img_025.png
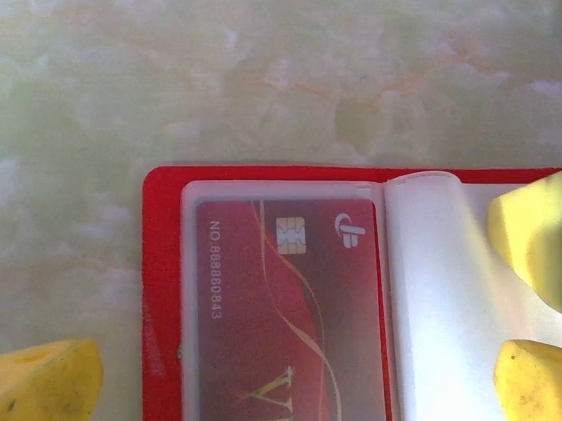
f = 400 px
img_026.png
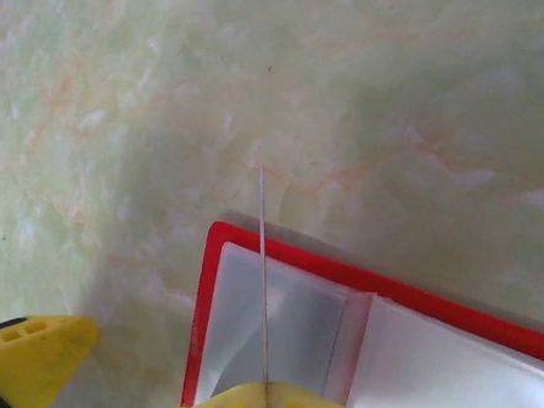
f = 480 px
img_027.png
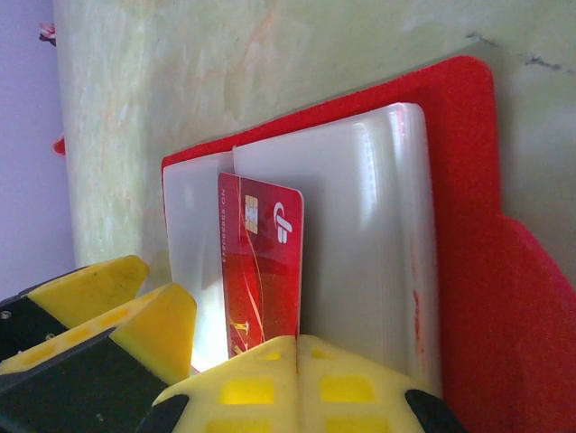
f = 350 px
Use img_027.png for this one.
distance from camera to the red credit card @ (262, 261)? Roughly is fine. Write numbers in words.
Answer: Eleven centimetres
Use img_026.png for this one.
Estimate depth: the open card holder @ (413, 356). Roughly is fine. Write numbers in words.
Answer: Fourteen centimetres
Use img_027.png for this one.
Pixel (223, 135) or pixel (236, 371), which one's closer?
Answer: Pixel (236, 371)
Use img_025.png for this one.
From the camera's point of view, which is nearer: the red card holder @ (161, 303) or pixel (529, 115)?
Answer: The red card holder @ (161, 303)
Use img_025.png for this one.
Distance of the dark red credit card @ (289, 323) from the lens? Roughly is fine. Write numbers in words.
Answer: Eleven centimetres
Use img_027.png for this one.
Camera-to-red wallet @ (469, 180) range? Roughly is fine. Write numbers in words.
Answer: Seven centimetres
